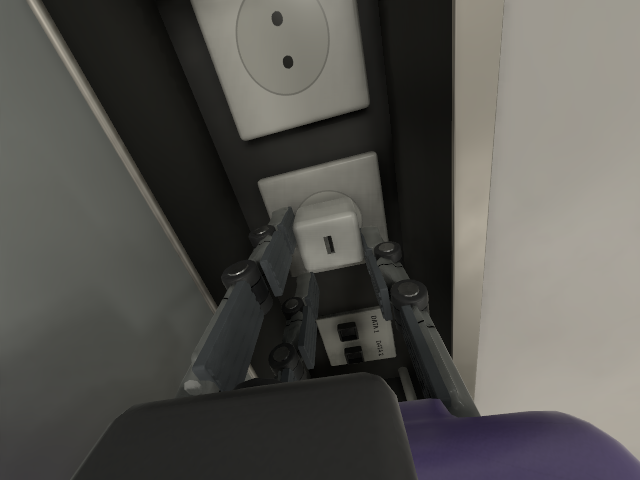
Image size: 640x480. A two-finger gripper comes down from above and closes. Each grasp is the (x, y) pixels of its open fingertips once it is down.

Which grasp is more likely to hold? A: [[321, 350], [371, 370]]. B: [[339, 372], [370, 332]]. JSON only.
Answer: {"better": "B", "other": "slips"}

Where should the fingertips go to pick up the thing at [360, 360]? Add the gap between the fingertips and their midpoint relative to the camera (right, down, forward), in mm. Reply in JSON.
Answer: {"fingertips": [[334, 356], [373, 350]], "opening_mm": 40, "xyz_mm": [35, 116, 243]}

